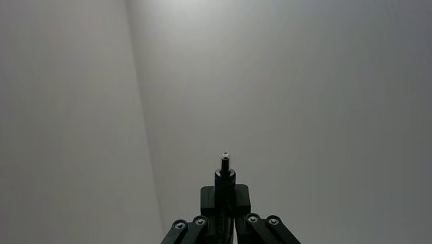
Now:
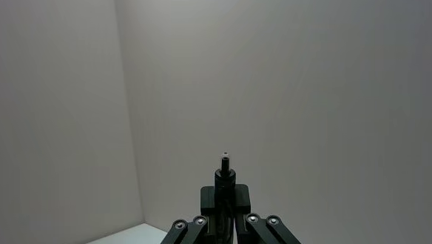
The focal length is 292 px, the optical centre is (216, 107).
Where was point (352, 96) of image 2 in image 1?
[360, 125]
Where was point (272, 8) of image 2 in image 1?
[282, 54]
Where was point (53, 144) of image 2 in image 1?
[83, 187]
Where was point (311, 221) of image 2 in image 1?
[336, 243]
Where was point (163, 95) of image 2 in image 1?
[185, 134]
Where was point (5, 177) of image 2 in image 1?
[40, 221]
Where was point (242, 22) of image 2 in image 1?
[255, 66]
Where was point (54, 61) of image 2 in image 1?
[83, 109]
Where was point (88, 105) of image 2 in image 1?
[113, 148]
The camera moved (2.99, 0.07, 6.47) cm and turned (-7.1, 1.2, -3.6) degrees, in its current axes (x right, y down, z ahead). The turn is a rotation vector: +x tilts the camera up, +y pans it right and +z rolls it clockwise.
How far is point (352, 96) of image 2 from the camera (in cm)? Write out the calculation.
Match in image 1: (360, 125)
Lens distortion: small
Corrected for the turn = (360, 125) rotated by (7.1, -1.2, 3.6) degrees = (352, 98)
Parallax in y = 98 - 96 = 2 px, too small to triangulate
Estimated depth ≈ 39.6 cm
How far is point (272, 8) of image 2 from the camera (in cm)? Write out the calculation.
Match in image 1: (282, 54)
Lens distortion: small
Corrected for the turn = (282, 54) rotated by (7.1, -1.2, 3.6) degrees = (282, 20)
Parallax in y = 20 - 8 = 12 px
Pixels from centre = 20 - 107 = -87 px
Depth = (focal length · move down - pixels from centre · move ahead) / parallax = (292 · 0.07 - (-87) · 6.47) / 12 = (20.44 - (-562.89)) / 12 = 583.33 / 12 = 48.6 cm
